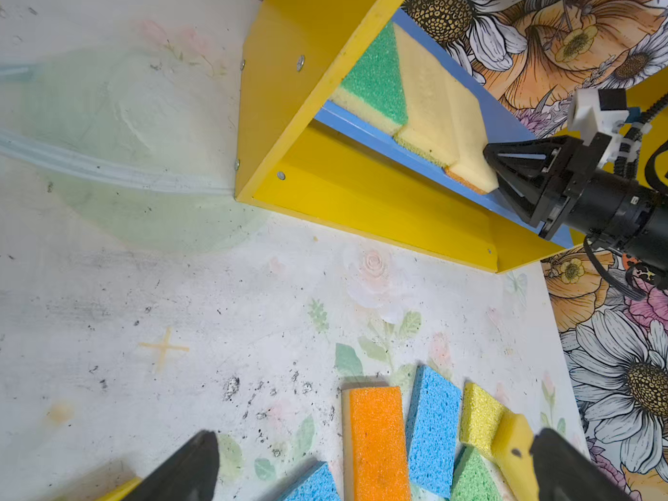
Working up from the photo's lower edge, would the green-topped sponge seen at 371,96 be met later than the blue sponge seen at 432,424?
yes
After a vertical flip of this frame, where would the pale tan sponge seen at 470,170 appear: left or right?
right
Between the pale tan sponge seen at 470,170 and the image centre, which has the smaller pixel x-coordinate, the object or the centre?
the centre
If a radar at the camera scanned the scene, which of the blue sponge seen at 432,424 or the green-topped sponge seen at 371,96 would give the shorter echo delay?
the green-topped sponge
